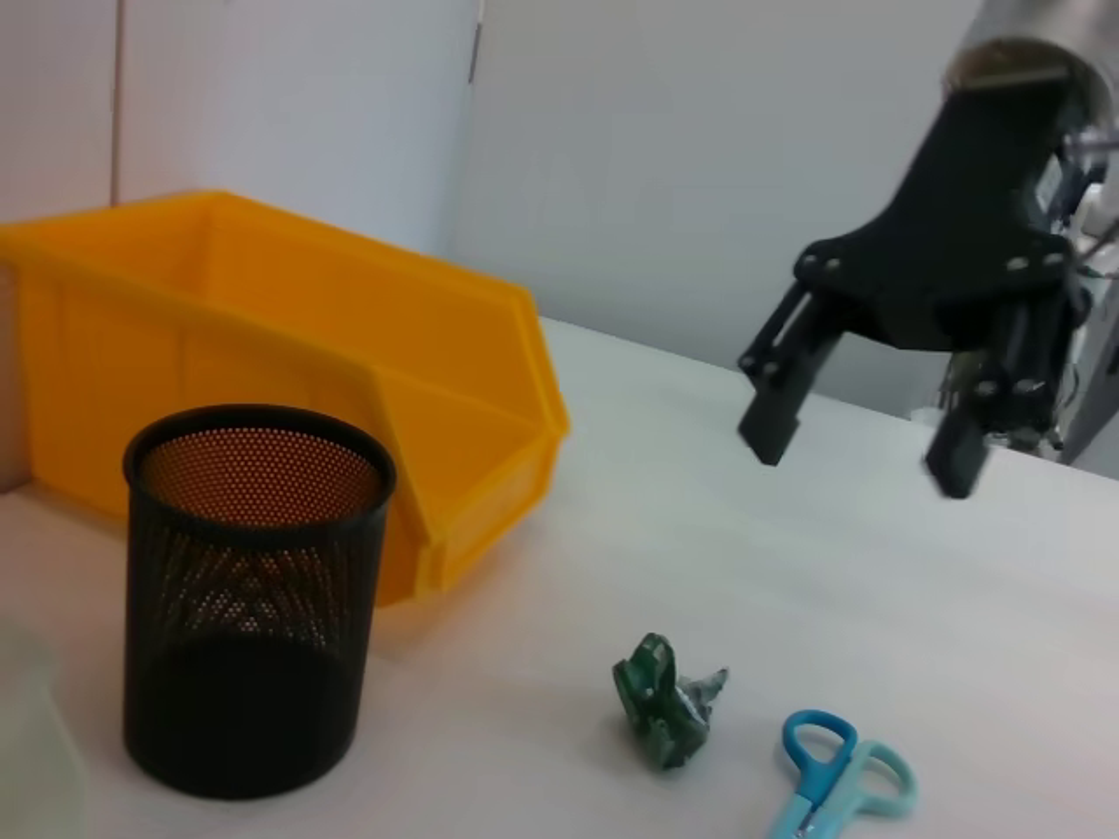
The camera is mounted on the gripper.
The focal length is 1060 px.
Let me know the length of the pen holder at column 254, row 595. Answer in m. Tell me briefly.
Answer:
Along its longest axis, the pen holder at column 254, row 595 measures 0.13 metres.
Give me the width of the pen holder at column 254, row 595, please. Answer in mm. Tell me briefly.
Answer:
The real-world width of the pen holder at column 254, row 595 is close to 75 millimetres.
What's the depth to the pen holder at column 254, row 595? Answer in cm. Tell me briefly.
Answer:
The z-distance from the camera to the pen holder at column 254, row 595 is 31 centimetres.
